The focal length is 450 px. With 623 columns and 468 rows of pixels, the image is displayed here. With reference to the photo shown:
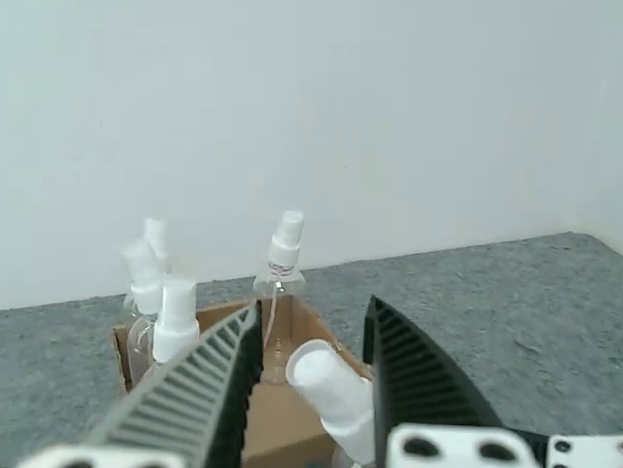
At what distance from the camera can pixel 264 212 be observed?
0.589 m

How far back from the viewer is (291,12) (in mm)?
485

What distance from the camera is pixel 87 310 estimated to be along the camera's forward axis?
1.751 feet

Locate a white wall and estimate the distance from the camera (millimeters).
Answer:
(392, 114), 584 millimeters

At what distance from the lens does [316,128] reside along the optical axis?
560mm

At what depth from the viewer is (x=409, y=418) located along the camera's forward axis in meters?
0.081

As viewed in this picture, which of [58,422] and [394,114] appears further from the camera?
[394,114]

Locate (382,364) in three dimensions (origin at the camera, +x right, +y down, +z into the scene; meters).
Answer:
(0.015, 0.028, 0.098)

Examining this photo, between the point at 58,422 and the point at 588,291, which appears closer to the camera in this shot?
the point at 58,422

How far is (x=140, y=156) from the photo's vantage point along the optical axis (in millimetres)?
504

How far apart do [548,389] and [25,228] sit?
1.895 feet

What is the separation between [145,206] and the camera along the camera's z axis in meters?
0.531

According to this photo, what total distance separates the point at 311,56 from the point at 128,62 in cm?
19.7

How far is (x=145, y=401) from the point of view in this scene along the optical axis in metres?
0.086

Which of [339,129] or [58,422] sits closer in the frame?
[58,422]

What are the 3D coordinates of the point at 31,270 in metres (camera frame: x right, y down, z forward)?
(-0.323, 0.042, 0.517)

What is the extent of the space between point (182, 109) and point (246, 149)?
8.6 centimetres

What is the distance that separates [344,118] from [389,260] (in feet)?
0.732
